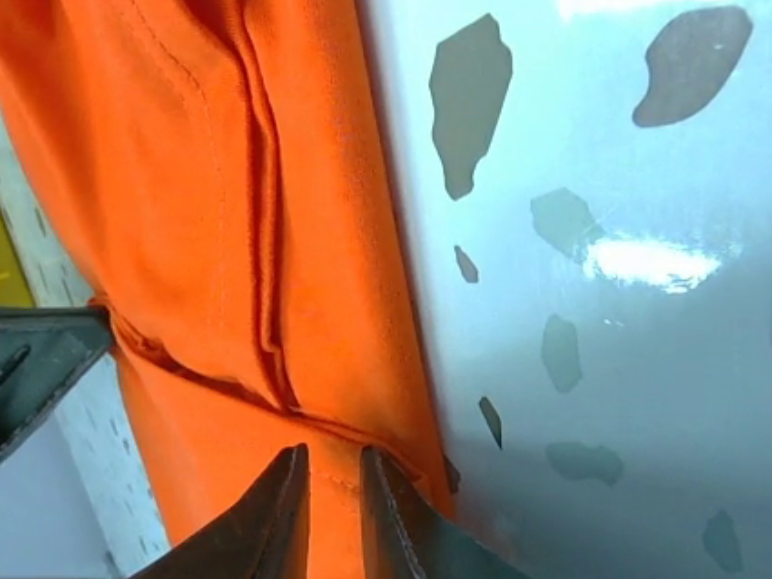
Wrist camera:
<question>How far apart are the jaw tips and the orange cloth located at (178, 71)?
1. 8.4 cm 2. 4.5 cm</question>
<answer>1</answer>
